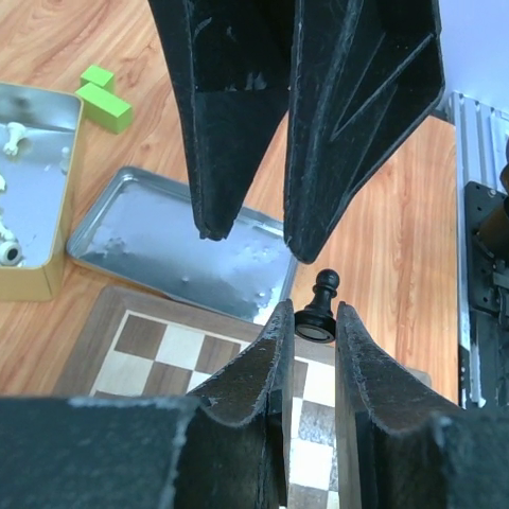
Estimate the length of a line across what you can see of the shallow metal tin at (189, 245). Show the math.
Real size ≈ 19.5 cm
Edges: (92, 208), (291, 284)
Size in pixels = sqrt((291 - 92)^2 + (284 - 208)^2) = 213 px
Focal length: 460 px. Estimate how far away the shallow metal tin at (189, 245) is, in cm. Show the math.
Distance = focal length * real size / size in pixels = 460 * 19.5 / 213 = 42.1 cm
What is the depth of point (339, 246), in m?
0.49
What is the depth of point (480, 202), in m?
0.60
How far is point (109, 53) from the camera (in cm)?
53.6
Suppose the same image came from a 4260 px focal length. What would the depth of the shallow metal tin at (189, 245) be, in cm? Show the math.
Distance = focal length * real size / size in pixels = 4260 * 19.5 / 213 = 390.0 cm
